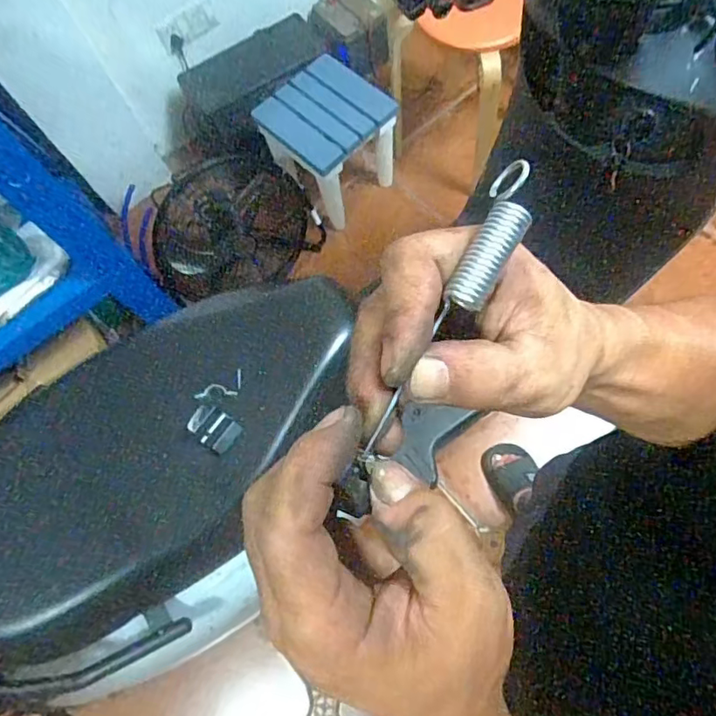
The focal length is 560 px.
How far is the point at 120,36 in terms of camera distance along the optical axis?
125.6 cm

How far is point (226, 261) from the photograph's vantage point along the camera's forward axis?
4.228ft

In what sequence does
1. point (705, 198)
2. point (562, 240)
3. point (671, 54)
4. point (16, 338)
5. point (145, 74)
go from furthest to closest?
point (145, 74) > point (16, 338) > point (562, 240) > point (705, 198) > point (671, 54)

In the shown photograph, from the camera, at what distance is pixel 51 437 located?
26.01 inches

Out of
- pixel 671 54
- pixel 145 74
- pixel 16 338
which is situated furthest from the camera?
pixel 145 74

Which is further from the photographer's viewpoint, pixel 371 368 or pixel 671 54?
pixel 671 54

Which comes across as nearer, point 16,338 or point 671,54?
point 671,54

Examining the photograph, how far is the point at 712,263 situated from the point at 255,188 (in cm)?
115.3

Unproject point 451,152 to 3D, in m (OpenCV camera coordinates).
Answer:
(0.253, -0.551, 1.485)

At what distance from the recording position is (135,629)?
0.669m

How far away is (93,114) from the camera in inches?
53.37

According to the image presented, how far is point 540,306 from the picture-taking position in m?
0.206

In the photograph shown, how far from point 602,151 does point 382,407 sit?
0.693 meters

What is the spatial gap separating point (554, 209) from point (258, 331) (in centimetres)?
49.0

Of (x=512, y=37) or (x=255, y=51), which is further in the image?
(x=255, y=51)

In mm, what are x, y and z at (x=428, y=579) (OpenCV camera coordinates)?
(22, 69, 174)

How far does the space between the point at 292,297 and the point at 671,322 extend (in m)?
0.497

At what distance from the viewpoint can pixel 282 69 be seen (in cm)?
147.9

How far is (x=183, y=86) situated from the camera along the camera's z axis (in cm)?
144.7

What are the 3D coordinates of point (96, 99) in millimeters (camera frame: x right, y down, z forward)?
(-613, -609, 1330)

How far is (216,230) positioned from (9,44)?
1.728 ft

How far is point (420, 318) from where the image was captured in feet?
0.595

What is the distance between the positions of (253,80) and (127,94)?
1.035 feet
